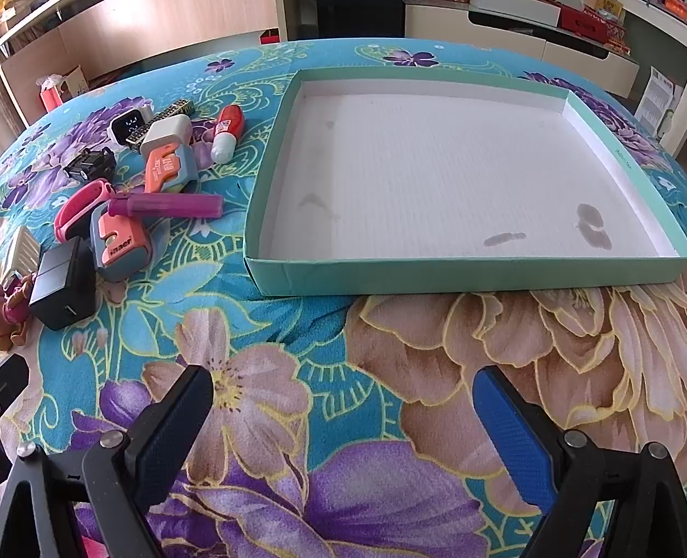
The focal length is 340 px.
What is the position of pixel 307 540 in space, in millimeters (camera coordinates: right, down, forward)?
(-14, 105, 104)

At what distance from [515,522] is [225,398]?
0.142 m

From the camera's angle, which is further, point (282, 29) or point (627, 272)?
point (282, 29)

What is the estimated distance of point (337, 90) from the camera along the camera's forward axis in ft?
0.948

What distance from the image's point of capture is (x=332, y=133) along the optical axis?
25.2cm

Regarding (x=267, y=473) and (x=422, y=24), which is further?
(x=422, y=24)

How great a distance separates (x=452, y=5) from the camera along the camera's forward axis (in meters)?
0.978

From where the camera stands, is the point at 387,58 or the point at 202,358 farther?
the point at 387,58

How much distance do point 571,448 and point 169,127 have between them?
1.087 feet

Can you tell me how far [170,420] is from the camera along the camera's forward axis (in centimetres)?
7.8

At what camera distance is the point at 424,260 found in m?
0.143

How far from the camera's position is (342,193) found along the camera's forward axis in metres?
0.211

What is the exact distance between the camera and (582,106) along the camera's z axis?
9.67 inches

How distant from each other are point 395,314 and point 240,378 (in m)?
0.080

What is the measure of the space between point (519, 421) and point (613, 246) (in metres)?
0.186

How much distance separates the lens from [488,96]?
282 mm

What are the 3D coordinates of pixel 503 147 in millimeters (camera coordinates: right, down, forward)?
(131, -108, 238)

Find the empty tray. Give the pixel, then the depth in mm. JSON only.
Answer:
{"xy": [451, 275], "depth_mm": 152}
